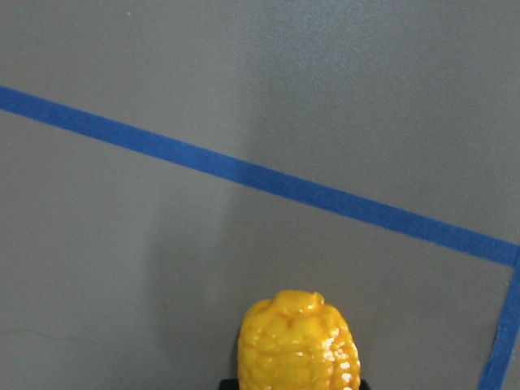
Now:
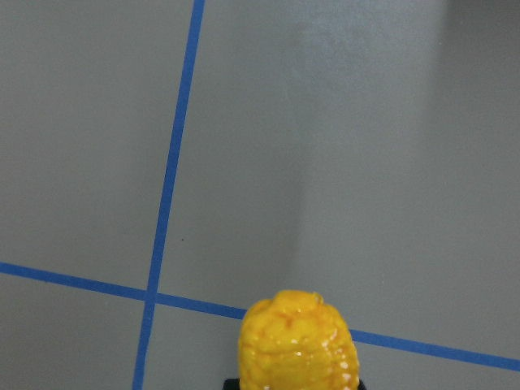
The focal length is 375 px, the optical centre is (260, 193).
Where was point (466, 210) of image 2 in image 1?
out of view
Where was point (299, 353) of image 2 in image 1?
moved
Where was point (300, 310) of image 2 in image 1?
moved
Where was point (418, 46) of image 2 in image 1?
out of view
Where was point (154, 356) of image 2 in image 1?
out of view
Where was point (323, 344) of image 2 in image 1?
moved
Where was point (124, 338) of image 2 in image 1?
out of view
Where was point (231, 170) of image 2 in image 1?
out of view
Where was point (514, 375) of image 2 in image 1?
[364, 235]
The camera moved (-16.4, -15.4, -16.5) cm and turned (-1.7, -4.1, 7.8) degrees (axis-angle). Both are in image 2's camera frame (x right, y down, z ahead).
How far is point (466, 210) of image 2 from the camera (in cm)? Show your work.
Match in image 1: out of view, so can't triangulate
Estimated depth ≈ 32.6 cm
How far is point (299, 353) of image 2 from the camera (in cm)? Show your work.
Match in image 1: it moved, so can't triangulate
Estimated depth ≈ 15.2 cm
